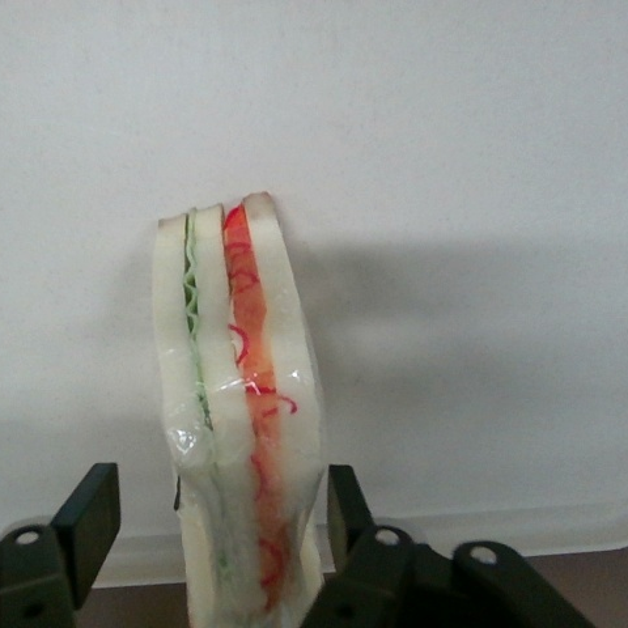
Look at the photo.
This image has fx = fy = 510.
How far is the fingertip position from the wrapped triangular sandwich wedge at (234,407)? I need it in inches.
1.3 in.

